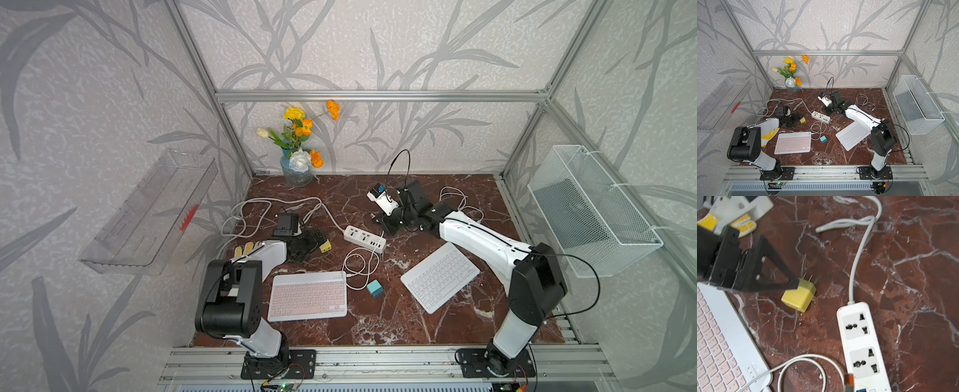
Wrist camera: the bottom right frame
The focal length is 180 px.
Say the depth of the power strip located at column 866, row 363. Approximately 23.5cm.
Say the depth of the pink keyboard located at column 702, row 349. Approximately 33.0cm.
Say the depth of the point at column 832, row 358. Approximately 27.8cm.
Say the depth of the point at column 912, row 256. Approximately 32.0cm.
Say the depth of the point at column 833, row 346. Approximately 28.6cm.
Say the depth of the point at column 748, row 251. Approximately 21.9cm.
